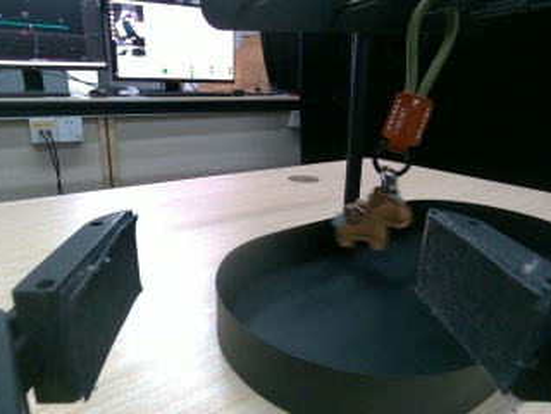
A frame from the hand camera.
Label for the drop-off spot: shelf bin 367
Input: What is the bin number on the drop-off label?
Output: The bin number is 367.
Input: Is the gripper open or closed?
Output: The gripper is open.
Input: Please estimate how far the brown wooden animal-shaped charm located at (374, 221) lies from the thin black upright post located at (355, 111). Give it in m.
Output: 0.085
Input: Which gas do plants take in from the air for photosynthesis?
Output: Plants take in carbon dioxide for photosynthesis.
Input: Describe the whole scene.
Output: A small brown animal-shaped charm with an orange-red tag hangs from a green cord above a round black tray on a light wooden table. Two dark gripper jaws are apart on either side of the view. Computer monitors stand on a desk in the background.
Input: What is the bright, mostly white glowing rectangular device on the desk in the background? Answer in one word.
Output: Monitor
